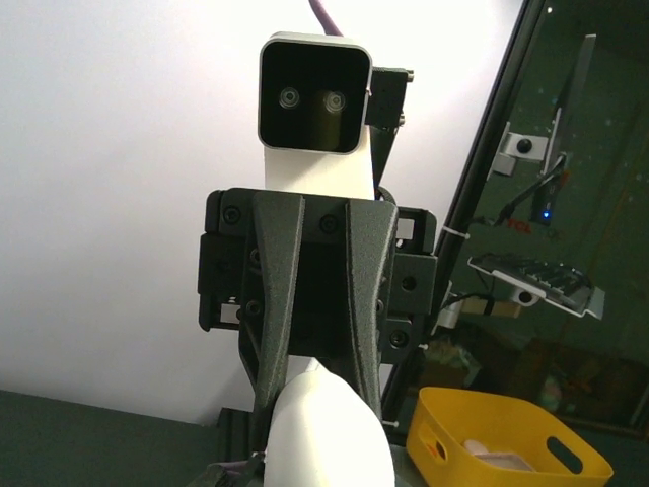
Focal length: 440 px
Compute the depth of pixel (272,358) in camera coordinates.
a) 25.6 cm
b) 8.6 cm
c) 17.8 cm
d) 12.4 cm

d

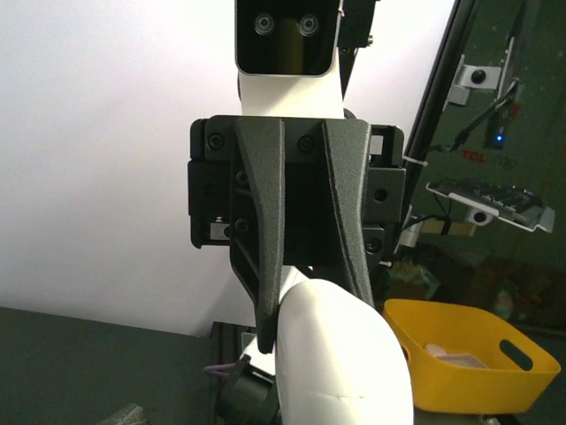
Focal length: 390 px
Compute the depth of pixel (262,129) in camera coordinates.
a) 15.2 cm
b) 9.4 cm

a

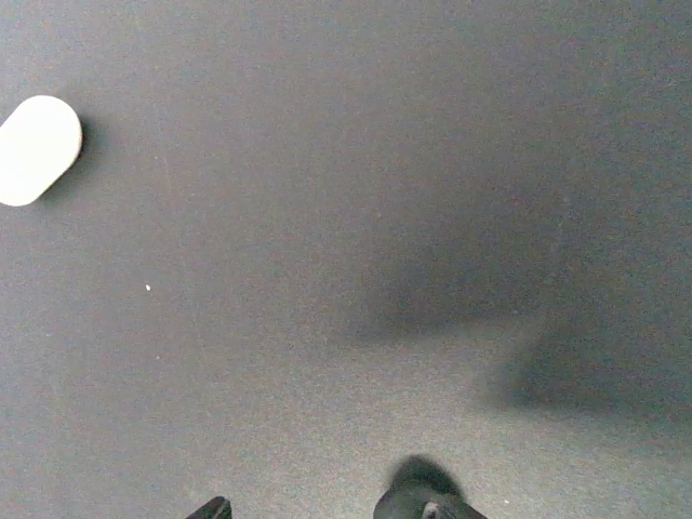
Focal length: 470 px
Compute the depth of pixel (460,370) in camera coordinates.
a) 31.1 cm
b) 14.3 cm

b

